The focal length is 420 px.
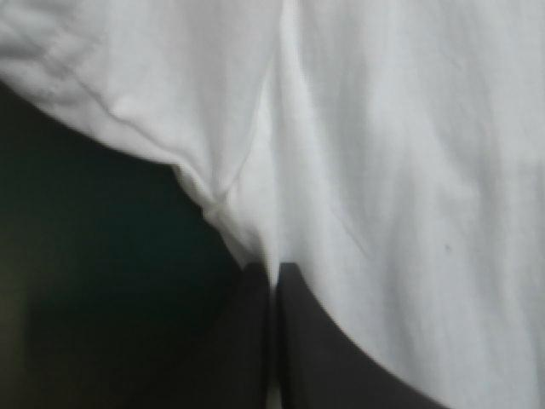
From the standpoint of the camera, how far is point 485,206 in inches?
5.61

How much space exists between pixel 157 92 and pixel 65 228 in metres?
0.043

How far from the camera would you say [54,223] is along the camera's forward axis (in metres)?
0.109

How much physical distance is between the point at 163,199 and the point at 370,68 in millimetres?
74

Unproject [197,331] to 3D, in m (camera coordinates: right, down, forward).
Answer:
(-0.020, 0.041, 0.117)

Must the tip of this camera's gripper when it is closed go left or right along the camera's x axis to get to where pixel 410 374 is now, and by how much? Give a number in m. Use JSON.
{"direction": "right", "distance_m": 0.042}

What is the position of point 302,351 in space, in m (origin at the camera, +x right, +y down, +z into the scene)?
(0.006, 0.030, 0.075)

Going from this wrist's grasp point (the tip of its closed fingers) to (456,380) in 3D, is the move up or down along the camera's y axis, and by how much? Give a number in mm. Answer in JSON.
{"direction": "down", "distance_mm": 31}

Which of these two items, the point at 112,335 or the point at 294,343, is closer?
the point at 294,343

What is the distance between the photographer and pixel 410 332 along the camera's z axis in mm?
131

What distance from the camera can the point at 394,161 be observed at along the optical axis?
13.2cm

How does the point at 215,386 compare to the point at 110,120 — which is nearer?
the point at 215,386

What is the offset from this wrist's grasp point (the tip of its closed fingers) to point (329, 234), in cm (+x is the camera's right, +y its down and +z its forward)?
(1.6, -1.6, 0.5)

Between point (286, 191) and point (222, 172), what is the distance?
2.0 centimetres

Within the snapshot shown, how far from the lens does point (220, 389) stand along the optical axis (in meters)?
0.063

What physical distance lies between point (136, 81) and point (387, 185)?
0.079 m

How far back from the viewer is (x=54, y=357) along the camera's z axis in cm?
11.1

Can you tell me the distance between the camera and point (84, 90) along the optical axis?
10.9 cm

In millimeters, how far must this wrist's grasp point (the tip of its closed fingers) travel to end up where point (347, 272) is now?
23

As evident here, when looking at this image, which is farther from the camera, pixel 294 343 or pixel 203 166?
pixel 203 166

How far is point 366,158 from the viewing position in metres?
0.130

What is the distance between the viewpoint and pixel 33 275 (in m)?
0.109

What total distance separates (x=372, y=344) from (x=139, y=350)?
0.068 meters

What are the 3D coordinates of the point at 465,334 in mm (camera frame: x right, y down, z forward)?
(63, 49, 137)
